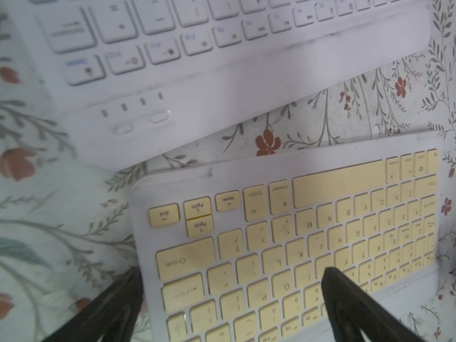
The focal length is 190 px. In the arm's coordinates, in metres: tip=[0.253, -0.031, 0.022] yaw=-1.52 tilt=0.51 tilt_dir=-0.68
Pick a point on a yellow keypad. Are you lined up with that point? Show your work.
Yellow keypad: at (227, 200)
Going straight down, the gripper lands at: (231, 264)
Gap right in the picture ~ -0.002 m
Gap up in the picture ~ 0.034 m
Picture right, in the arm's axes = (cos(yaw), sin(yaw)) = (cos(-1.52), sin(-1.52)) = (0.051, -0.999)
Picture up, in the arm's axes = (-sin(yaw), cos(yaw)) = (0.999, 0.051)
Move = gap right * picture right + gap up * picture up = -0.002 * (0.051, -0.999) + 0.034 * (0.999, 0.051) = (0.034, 0.004) m
Target = tip + move = (0.253, -0.031) + (0.034, 0.004) = (0.287, -0.027) m
Length of the move = sqrt(0.034**2 + 0.004**2) = 0.034 m
Lined up (within 0.02 m)? 0.034 >= 0.02, so no
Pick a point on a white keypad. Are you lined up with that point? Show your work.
White keypad: at (67, 32)
Going straight down, the gripper lands at: (231, 264)
Gap right in the picture ~ -0.066 m
Gap up in the picture ~ 0.101 m
Picture right, in the arm's axes = (cos(yaw), sin(yaw)) = (cos(-1.52), sin(-1.52)) = (0.051, -0.999)
Picture up, in the arm's axes = (-sin(yaw), cos(yaw)) = (0.999, 0.051)
Move = gap right * picture right + gap up * picture up = -0.066 * (0.051, -0.999) + 0.101 * (0.999, 0.051) = (0.098, 0.071) m
Target = tip + move = (0.253, -0.031) + (0.098, 0.071) = (0.351, 0.040) m
Length of the move = sqrt(0.098**2 + 0.071**2) = 0.121 m
Lined up (within 0.02 m)? 0.121 >= 0.02, so no
